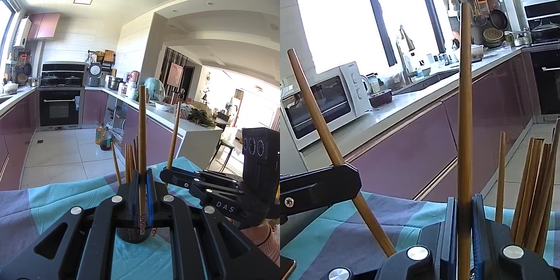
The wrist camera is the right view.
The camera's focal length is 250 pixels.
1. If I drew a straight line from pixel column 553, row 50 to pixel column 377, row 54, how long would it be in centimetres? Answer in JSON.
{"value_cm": 146}
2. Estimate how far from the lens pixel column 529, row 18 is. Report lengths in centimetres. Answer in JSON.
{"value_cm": 220}
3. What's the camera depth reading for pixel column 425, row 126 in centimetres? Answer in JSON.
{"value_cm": 108}
